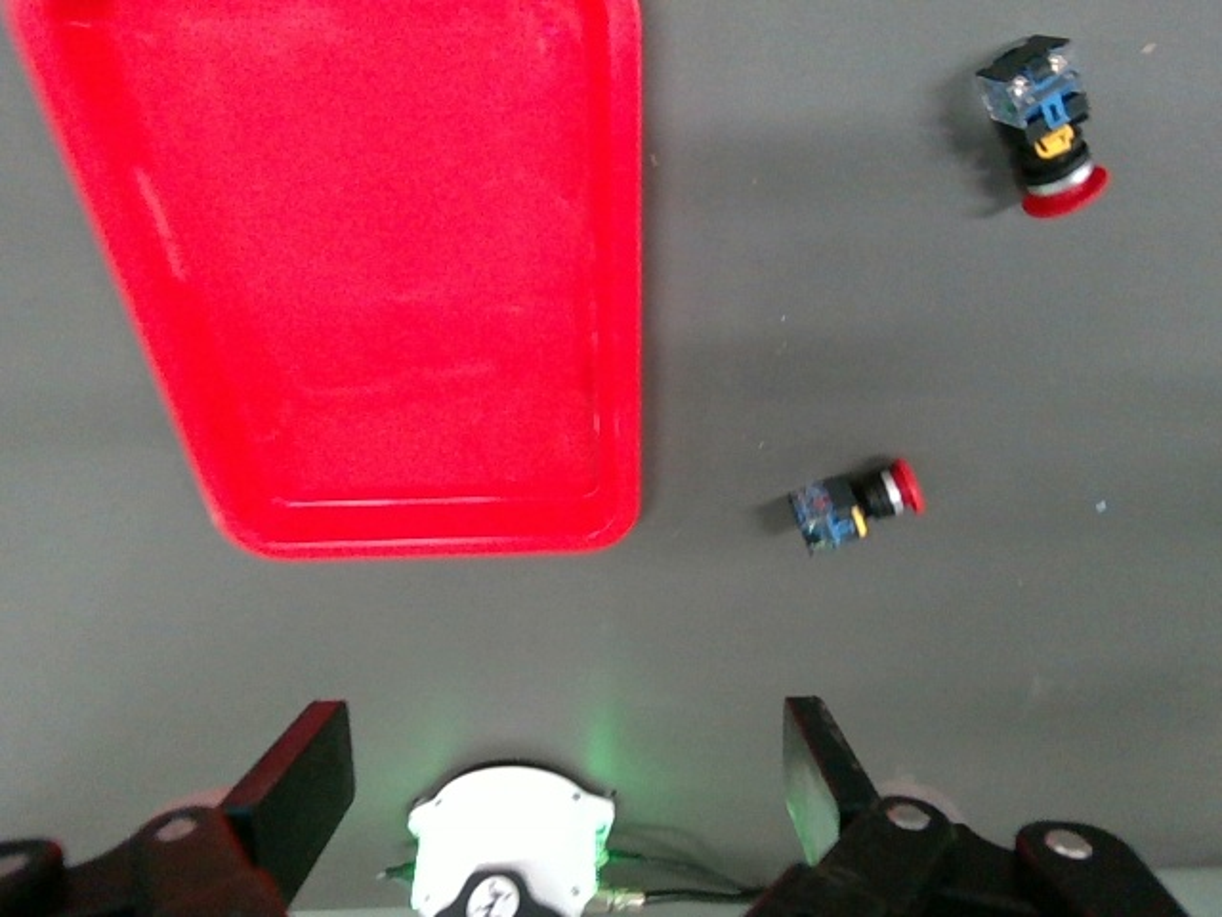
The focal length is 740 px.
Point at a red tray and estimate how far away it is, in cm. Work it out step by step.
Pixel: (384, 287)
Edge pixels: (117, 280), (640, 280)
Size in pixels = 640 - 117 = 523 px
Actual size ≈ 26.8 cm
Depth = focal length × actual size / size in pixels = 740 × 26.8 / 523 = 37.9 cm
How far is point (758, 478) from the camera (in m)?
0.48
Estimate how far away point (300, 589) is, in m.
0.53
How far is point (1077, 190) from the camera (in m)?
0.35
